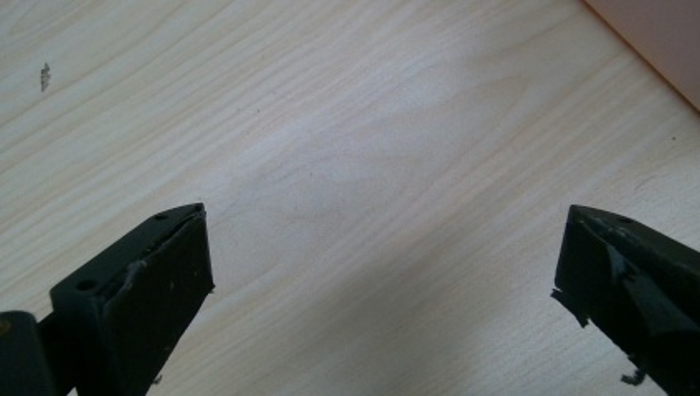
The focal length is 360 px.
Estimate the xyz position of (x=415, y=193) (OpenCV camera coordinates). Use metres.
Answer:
(0.027, -0.002, 0.146)

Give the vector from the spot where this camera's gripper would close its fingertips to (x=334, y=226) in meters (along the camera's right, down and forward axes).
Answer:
(-0.016, 0.004, 0.035)

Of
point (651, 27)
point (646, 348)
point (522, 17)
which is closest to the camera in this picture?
point (646, 348)

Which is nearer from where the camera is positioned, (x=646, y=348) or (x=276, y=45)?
(x=646, y=348)

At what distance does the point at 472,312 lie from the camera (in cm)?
13.5

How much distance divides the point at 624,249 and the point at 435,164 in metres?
0.083

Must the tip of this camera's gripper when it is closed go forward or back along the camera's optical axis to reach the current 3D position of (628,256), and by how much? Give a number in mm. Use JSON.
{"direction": "back", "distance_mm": 44}

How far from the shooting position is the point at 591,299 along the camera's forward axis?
3.12 inches

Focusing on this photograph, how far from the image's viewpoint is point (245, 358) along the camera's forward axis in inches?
5.69

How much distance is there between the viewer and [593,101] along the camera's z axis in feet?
0.466

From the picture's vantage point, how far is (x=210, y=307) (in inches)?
5.92

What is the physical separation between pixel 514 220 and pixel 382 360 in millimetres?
74

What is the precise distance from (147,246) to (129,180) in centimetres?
12.0

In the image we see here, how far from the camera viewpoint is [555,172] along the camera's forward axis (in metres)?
0.139

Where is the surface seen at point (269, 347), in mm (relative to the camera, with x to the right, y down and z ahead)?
(-32, 60, 144)

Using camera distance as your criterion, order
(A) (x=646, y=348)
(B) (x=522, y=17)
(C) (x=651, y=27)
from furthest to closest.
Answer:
1. (B) (x=522, y=17)
2. (C) (x=651, y=27)
3. (A) (x=646, y=348)

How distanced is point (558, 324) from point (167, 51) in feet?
0.692

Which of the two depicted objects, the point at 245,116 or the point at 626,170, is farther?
the point at 245,116

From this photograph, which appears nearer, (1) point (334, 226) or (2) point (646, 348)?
(2) point (646, 348)

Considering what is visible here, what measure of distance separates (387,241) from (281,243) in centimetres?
4.4

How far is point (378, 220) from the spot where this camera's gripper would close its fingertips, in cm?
3.3

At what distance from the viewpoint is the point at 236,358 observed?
145mm

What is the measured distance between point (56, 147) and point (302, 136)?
12.7 cm

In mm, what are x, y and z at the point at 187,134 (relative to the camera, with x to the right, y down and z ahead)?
(-76, -30, 167)

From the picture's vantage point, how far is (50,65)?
0.187 metres

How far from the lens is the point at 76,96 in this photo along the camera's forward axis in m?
0.181

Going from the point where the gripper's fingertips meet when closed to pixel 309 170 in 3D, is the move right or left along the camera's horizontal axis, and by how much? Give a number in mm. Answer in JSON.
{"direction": "left", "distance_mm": 27}
